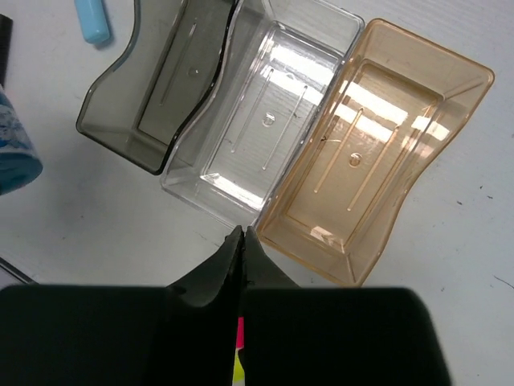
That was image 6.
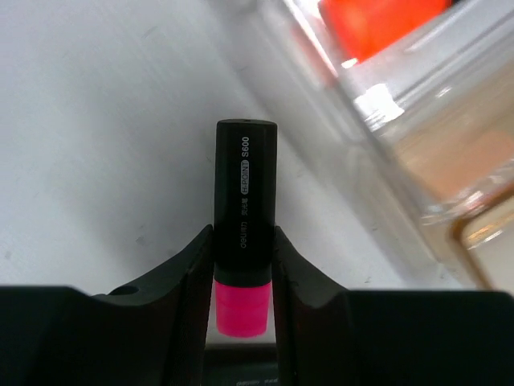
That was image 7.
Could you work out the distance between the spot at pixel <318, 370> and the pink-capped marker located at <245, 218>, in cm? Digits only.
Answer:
8.1
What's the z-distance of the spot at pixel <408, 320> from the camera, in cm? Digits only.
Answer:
3.2
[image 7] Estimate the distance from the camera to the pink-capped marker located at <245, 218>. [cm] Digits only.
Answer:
12.5
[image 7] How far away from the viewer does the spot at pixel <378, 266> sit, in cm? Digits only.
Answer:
16.1
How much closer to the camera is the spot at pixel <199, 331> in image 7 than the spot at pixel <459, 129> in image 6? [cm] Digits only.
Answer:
9.5
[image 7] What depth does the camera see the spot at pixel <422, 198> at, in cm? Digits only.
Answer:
14.6
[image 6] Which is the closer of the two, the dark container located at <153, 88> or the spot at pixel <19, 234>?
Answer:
dark container located at <153, 88>
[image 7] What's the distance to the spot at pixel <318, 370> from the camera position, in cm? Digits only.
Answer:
4.7
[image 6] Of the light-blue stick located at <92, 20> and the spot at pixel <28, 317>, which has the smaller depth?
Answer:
spot at pixel <28, 317>
